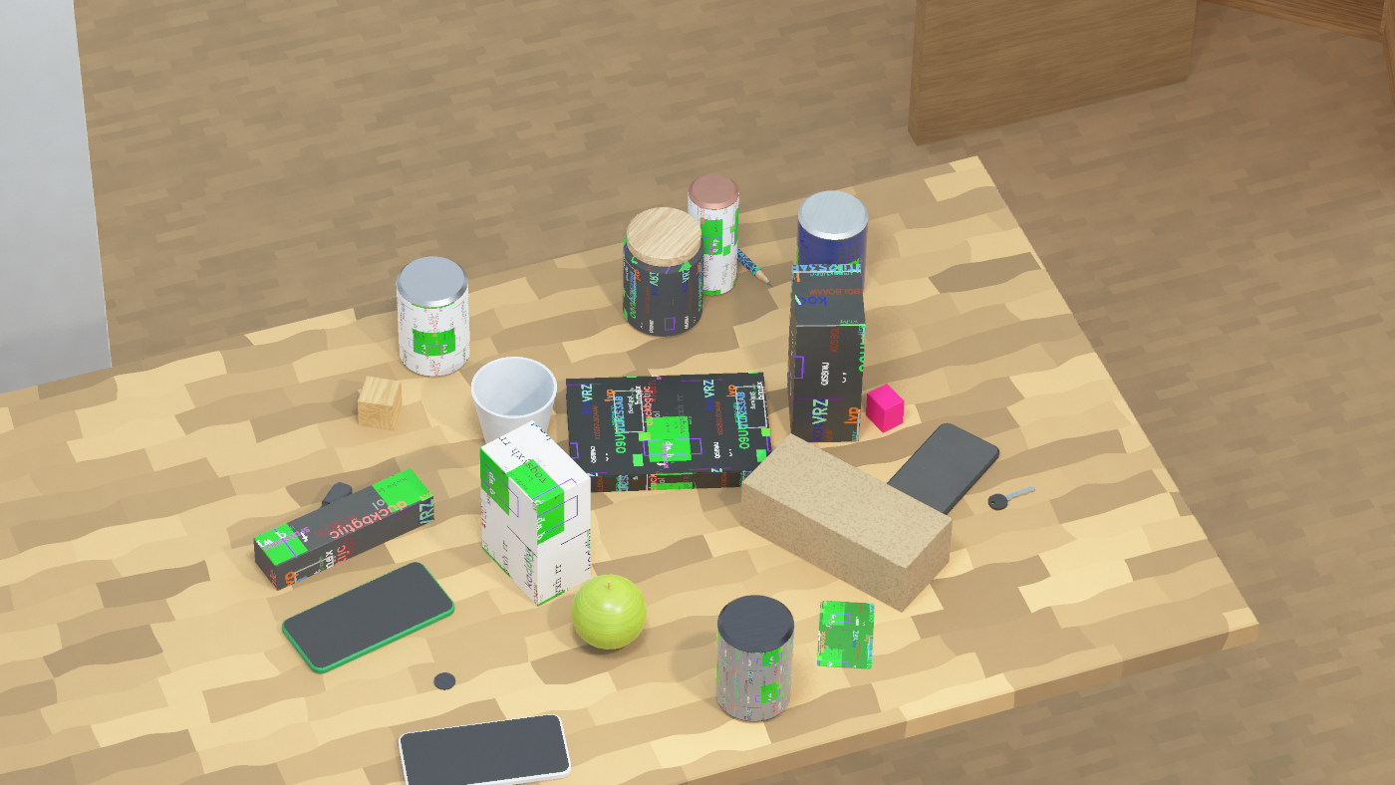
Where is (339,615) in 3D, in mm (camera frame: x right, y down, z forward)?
(-354, 220, 4558)

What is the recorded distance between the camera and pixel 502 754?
443.7cm

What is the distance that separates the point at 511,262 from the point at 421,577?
1.472m

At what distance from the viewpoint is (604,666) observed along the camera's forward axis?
452.8cm

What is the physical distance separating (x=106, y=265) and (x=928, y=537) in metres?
1.780

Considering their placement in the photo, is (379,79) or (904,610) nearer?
(904,610)

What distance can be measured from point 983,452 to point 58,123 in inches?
44.59

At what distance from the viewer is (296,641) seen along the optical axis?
14.874 ft

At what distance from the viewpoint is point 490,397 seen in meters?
4.731

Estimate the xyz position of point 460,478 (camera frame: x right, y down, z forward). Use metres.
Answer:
(-0.241, 0.088, 4.701)

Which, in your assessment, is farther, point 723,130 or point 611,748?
point 723,130

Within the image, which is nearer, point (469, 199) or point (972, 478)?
point (972, 478)

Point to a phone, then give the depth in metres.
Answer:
(945, 467), 4.712 metres

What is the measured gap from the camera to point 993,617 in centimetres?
458.2

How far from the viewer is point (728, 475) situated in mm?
4686

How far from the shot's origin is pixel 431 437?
4.741 m

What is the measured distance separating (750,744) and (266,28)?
2154 mm

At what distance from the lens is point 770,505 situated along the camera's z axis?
4.609 metres

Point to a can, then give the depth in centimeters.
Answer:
(754, 657), 440.9 centimeters
